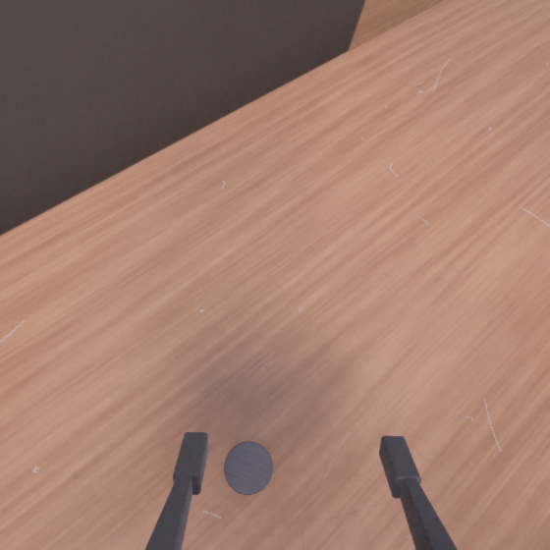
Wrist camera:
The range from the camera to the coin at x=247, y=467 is 178 millimeters.
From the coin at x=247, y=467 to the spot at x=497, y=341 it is 146 millimeters.
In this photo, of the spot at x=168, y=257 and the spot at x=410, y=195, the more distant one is the spot at x=410, y=195.
